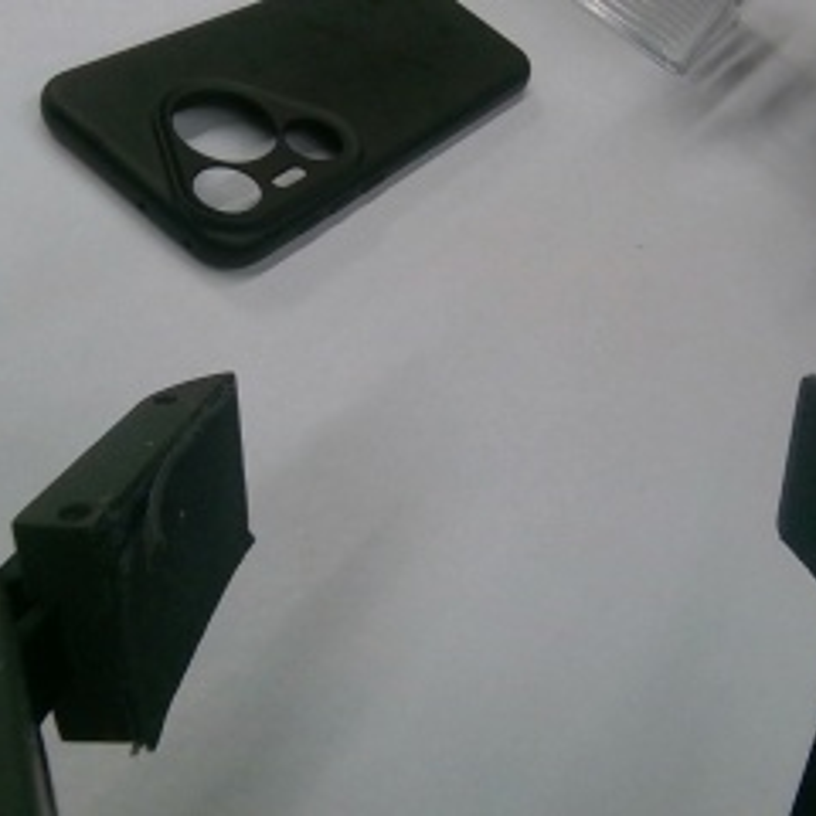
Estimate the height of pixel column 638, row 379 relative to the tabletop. It's 0.0 cm up.
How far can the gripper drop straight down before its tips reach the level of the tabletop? The drop is 7.3 cm.
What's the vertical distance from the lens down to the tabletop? The camera is at 16.2 cm.
